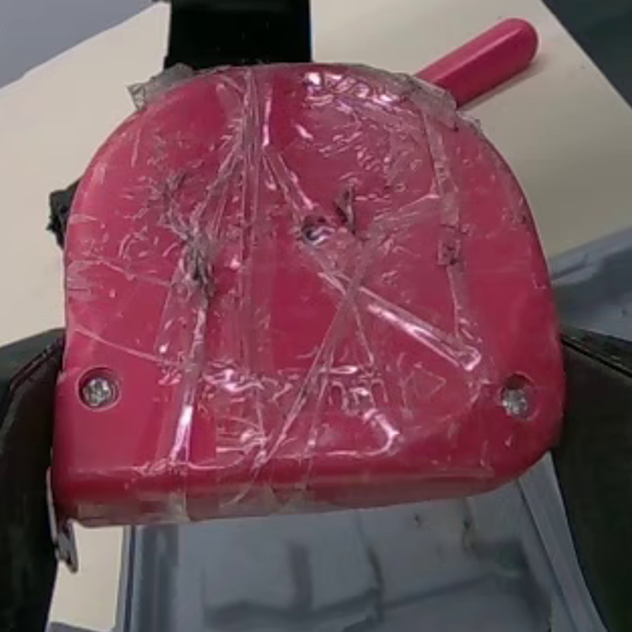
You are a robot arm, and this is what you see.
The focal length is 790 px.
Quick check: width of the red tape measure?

about 5.5 centimeters

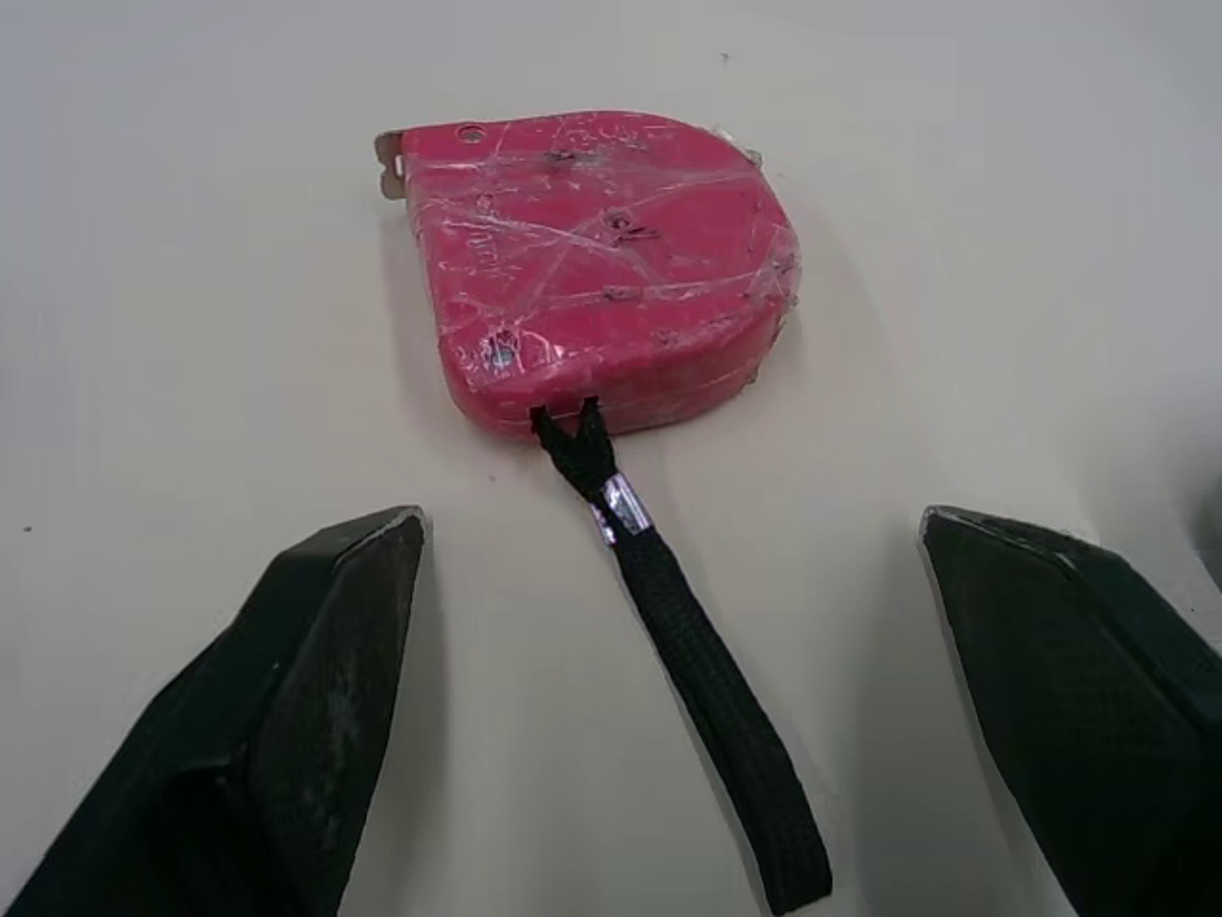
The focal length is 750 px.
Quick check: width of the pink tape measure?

about 5.3 centimeters

